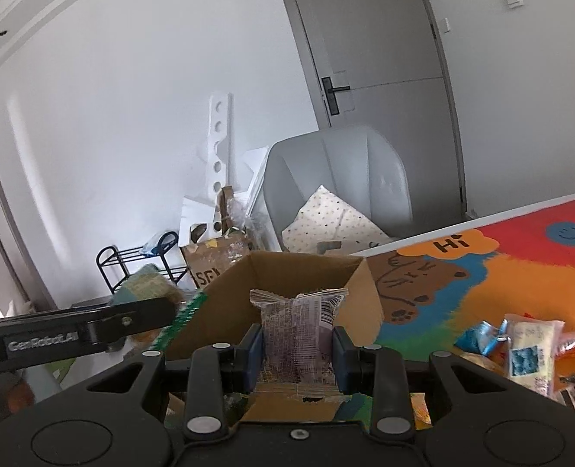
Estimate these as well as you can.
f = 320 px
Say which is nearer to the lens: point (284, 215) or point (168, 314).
Point (168, 314)
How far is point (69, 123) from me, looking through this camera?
1.80 metres
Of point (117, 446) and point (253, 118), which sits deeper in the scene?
Point (253, 118)
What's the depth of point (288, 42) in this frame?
1.65 metres
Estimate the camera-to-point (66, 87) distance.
1.71 metres
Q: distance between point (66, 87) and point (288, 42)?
1.55 metres
